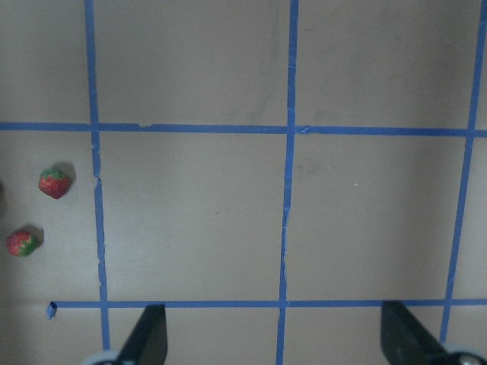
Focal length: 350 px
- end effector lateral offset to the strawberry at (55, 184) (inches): left: 9
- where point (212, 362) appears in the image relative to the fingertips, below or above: below
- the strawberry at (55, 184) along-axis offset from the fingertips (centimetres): 26
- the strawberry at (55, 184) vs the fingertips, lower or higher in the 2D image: higher
